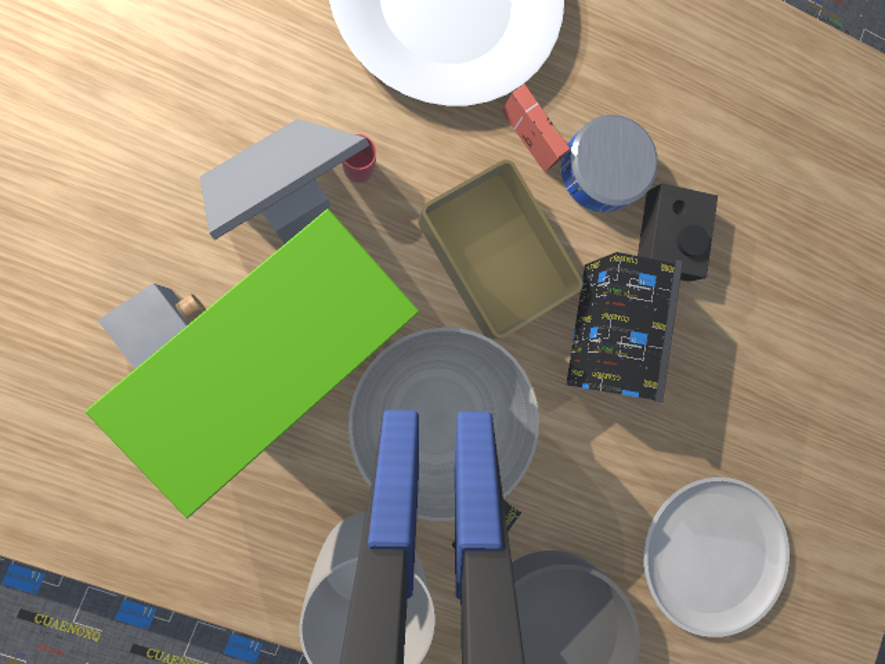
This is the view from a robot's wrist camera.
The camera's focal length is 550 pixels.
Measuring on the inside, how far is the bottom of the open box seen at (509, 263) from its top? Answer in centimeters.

3.5 cm

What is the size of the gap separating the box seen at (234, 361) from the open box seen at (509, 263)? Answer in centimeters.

6.6 cm

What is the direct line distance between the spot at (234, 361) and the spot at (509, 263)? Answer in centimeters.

30.2 cm

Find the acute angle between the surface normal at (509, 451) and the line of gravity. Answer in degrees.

62 degrees

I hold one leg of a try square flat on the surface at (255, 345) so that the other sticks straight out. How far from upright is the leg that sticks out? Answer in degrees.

0 degrees

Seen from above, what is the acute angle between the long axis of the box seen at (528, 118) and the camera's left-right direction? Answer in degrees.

53 degrees

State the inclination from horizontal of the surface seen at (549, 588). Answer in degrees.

0 degrees

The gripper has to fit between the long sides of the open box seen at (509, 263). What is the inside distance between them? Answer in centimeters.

8.9 cm

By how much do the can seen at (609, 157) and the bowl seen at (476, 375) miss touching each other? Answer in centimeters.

16.8 cm

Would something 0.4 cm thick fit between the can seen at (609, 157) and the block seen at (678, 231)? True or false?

true

